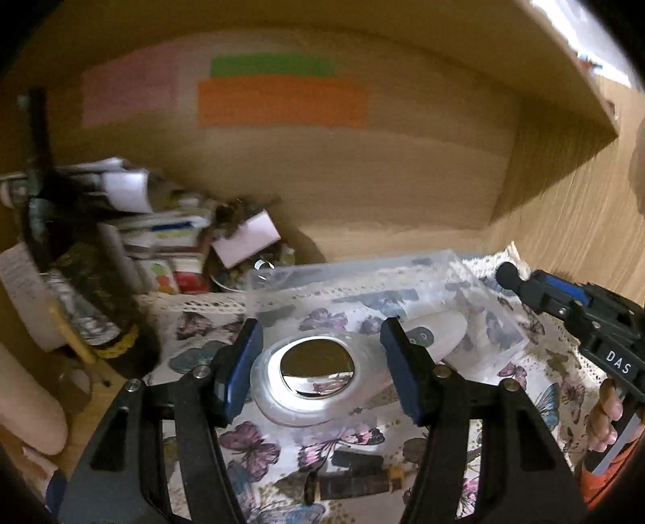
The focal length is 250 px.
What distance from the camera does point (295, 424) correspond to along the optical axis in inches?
3.23

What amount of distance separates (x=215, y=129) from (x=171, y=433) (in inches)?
12.82

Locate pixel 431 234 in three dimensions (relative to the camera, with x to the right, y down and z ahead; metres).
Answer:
(0.199, -0.047, 0.419)

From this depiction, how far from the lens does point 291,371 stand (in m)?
0.087

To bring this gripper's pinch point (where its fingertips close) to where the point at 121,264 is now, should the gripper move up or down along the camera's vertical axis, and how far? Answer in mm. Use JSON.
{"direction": "up", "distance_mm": 31}

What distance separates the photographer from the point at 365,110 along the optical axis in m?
0.269

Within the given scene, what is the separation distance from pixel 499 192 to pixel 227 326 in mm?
526

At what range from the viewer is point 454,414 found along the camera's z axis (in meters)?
0.053

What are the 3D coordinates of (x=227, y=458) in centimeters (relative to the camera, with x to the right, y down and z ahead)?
(-7.9, 16.6, 14.7)

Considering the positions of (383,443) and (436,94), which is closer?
(383,443)

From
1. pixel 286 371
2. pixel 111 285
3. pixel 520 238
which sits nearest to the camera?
pixel 286 371

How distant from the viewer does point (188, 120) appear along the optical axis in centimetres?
22.7

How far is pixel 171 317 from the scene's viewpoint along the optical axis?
0.783ft

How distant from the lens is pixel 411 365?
7.9cm

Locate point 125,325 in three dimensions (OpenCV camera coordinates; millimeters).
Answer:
(-180, 59, 167)

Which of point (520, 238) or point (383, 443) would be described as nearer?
point (383, 443)

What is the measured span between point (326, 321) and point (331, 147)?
216 millimetres

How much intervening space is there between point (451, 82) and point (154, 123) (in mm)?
403

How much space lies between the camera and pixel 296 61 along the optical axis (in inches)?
8.48

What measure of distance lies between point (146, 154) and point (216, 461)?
1.077 feet

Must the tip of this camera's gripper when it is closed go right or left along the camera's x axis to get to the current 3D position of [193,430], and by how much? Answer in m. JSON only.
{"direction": "left", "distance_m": 0.034}

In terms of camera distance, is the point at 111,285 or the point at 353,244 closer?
the point at 111,285

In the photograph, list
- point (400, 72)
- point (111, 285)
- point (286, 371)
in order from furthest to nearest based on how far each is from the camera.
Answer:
point (400, 72) → point (111, 285) → point (286, 371)

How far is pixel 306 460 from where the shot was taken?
157mm

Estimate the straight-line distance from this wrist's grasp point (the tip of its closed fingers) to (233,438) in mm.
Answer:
145

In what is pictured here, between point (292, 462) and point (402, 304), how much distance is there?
237 millimetres

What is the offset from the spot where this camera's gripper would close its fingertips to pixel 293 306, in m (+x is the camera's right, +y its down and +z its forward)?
(-0.034, 0.021, 0.166)
